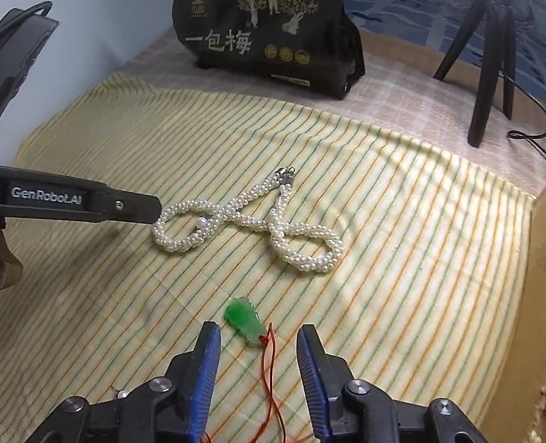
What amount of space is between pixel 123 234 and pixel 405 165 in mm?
232

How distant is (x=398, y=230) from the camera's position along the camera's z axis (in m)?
0.187

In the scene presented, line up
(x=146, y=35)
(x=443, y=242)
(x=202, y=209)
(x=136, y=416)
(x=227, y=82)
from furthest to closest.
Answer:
(x=146, y=35) > (x=227, y=82) > (x=202, y=209) > (x=443, y=242) > (x=136, y=416)

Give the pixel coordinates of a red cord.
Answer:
(279, 427)

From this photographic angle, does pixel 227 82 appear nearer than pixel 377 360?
No

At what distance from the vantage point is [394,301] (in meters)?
0.160

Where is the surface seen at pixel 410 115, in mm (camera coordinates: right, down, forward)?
(138, -110, 260)

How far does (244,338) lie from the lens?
0.160 metres

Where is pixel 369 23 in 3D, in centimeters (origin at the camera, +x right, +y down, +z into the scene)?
(18.7, -38.3, 44.6)

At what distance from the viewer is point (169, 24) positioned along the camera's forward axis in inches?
18.63

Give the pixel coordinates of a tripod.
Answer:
(488, 46)

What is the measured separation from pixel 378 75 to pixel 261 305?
299 millimetres

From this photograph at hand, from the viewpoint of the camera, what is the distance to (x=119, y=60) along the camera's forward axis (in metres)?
0.423

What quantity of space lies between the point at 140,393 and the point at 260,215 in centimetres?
15.5

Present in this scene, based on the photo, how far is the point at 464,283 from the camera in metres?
0.159

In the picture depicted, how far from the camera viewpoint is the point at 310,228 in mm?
192

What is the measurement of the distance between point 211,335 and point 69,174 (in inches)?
11.14

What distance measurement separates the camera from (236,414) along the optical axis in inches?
5.31
